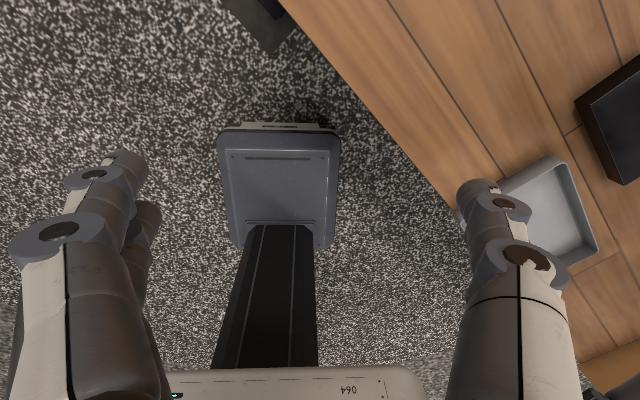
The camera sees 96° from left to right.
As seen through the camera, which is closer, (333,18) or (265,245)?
(333,18)

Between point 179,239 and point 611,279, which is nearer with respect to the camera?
point 611,279

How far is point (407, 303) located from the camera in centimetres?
190.2

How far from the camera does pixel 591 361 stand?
78.0cm

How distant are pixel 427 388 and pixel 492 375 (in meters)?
2.994

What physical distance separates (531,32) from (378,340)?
6.918 feet

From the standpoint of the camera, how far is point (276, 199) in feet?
3.829

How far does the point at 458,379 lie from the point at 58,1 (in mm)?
1544

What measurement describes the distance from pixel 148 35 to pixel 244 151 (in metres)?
0.574

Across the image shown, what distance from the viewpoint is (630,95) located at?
1.315ft

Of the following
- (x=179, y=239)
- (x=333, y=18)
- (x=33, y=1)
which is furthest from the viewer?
(x=179, y=239)

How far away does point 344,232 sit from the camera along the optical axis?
62.54 inches

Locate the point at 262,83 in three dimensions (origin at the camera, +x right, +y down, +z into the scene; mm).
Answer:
(-236, -479, 1189)

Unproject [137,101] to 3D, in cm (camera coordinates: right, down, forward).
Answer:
(-75.8, -40.9, 120.1)

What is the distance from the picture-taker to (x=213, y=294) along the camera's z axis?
1.778m

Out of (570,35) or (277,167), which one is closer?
(570,35)

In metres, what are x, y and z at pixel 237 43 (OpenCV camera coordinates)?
(-0.318, -0.602, 1.113)

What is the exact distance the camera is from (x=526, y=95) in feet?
1.390

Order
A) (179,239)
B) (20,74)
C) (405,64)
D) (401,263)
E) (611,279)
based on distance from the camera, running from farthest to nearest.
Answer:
1. (401,263)
2. (179,239)
3. (20,74)
4. (611,279)
5. (405,64)

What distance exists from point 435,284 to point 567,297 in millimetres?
1225

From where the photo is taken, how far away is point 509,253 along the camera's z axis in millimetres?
79

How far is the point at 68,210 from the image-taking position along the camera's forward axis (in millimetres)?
79

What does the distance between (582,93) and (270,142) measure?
87.0 cm
